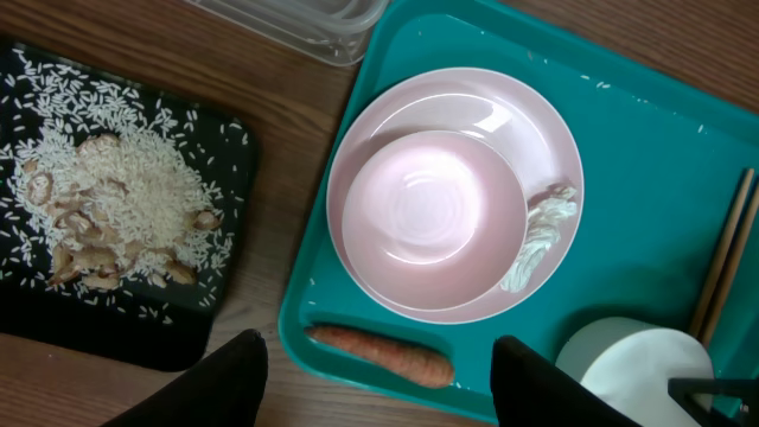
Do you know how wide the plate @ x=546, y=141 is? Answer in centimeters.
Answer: Around 18.3 centimeters
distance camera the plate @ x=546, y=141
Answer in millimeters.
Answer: Around 275 millimeters
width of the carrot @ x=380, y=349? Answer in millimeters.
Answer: Around 23 millimeters
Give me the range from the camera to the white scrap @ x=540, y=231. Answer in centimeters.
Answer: Around 28.1 centimeters
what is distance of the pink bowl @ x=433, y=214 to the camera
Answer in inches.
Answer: Around 11.4 inches
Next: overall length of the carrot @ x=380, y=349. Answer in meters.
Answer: Around 0.116 meters
